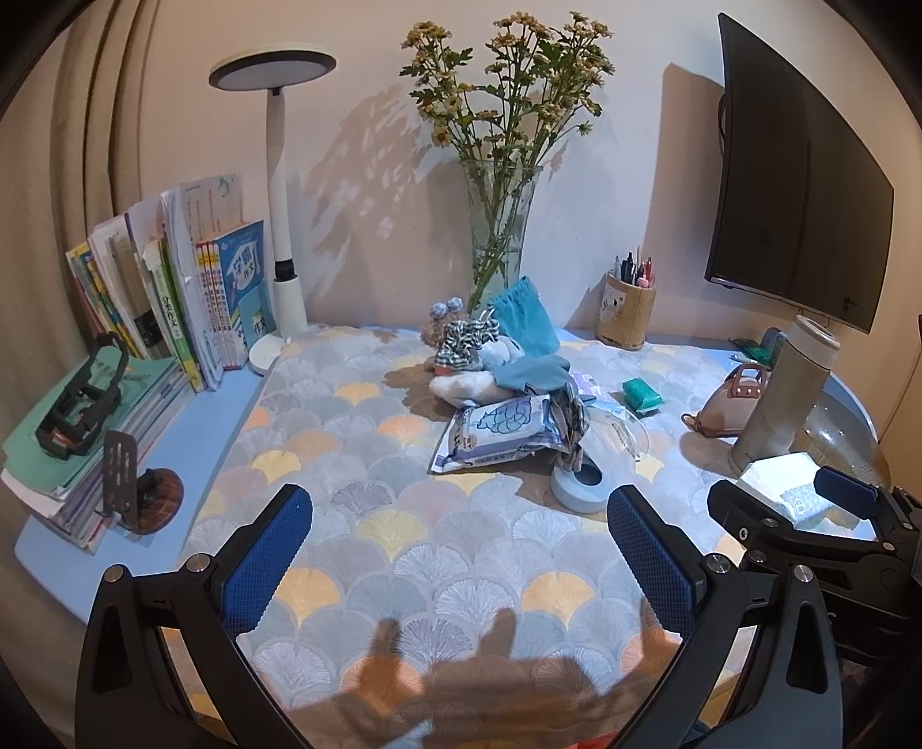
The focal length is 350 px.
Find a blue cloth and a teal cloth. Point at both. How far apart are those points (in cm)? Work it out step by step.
Blue cloth: at (520, 313), depth ≈ 50.5 cm
Teal cloth: at (536, 375), depth ≈ 35.6 cm
Gap across the image ≈ 9.6 cm
Depth gap = 50.5 − 35.6 = 14.9 cm
Total distance = √(gap across the image² + depth gap²) = √(9.6² + 14.9²) = 17.7 cm
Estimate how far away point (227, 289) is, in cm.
41.1
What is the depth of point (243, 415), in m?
0.375
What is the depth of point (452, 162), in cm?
46.1
